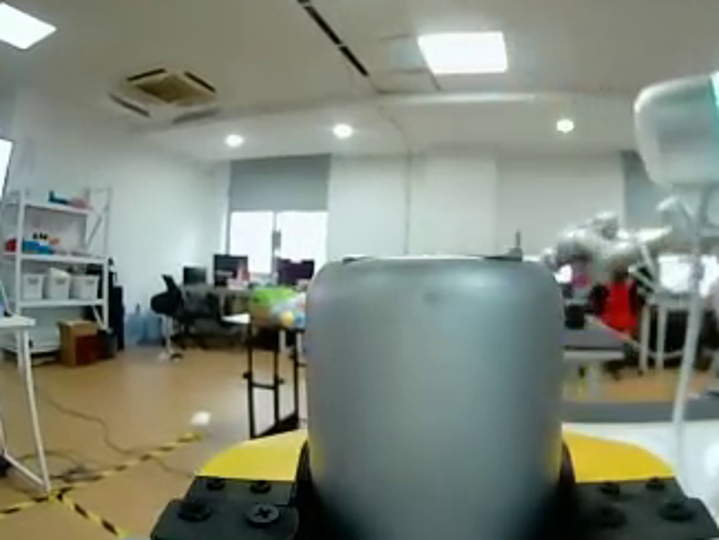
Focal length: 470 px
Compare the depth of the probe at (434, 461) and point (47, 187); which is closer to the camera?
probe at (434, 461)
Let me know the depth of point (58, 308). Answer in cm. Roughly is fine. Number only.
397
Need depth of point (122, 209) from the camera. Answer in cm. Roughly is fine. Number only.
480
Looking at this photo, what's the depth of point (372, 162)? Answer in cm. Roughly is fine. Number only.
527
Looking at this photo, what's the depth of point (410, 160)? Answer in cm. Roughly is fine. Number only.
513
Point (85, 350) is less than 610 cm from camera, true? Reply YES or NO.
YES.
